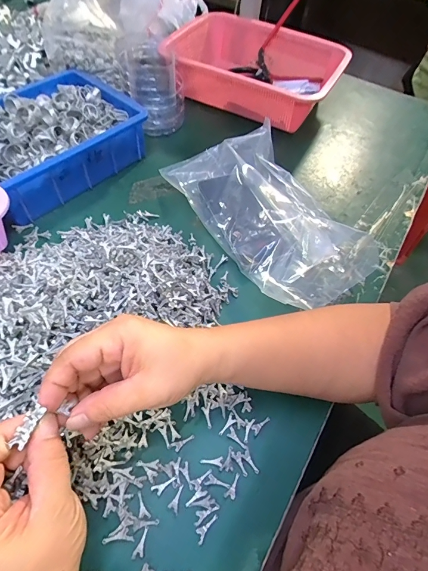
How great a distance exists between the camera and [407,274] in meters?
1.410

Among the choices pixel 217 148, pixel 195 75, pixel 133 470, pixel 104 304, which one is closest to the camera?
pixel 133 470

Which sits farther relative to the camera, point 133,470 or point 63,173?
point 63,173

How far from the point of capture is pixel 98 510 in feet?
0.898

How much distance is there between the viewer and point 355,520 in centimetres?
20.7

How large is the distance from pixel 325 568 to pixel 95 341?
7.71 inches

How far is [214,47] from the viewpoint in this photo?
0.657 metres

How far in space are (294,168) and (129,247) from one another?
31.1cm

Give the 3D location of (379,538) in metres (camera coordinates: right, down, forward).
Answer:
(0.094, 0.143, 0.191)

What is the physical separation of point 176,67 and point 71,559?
1.950 feet

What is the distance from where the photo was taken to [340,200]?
19.74 inches

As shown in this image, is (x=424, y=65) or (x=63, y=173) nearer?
(x=63, y=173)

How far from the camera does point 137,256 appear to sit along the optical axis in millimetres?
363

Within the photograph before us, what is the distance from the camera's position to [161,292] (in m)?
0.349

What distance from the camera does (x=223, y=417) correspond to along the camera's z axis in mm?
321

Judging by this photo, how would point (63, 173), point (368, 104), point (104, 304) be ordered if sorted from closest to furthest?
point (104, 304) < point (63, 173) < point (368, 104)

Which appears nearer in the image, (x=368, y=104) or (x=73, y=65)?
(x=73, y=65)

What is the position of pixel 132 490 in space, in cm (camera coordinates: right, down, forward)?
(-6.8, 17.2, 28.2)

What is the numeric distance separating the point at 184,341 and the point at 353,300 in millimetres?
257

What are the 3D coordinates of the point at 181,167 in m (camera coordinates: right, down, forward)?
(-0.049, -0.177, 0.503)

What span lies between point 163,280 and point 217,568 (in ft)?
0.818

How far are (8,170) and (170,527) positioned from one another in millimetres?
432

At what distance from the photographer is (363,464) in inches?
9.33
